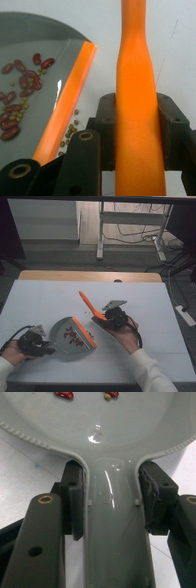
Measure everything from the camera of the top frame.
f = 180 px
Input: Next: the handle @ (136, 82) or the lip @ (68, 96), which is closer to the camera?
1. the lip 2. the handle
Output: 2. the handle
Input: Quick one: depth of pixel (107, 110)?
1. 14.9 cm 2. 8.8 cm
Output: 2. 8.8 cm
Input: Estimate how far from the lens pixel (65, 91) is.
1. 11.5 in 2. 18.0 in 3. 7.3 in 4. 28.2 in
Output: 3. 7.3 in
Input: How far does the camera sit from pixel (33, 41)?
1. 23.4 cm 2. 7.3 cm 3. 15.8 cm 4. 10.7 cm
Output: 1. 23.4 cm
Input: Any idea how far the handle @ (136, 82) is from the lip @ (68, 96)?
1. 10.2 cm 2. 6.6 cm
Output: 1. 10.2 cm
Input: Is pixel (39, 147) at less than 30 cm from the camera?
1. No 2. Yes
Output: 2. Yes
